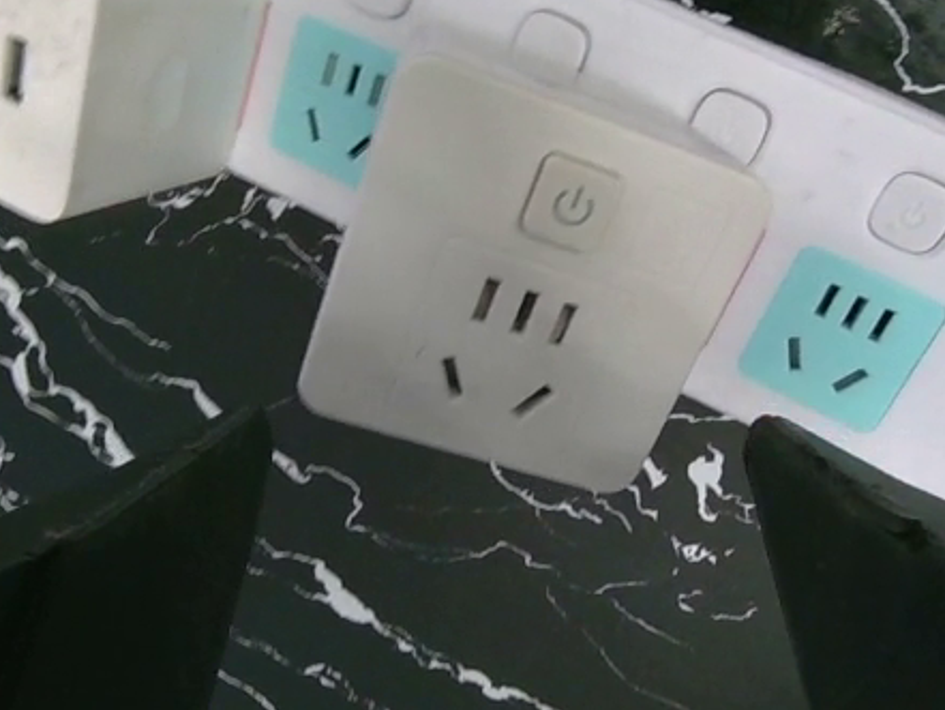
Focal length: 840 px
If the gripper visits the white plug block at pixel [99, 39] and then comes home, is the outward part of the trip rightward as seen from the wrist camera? no
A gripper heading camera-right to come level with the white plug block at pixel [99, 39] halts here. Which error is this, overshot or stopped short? overshot
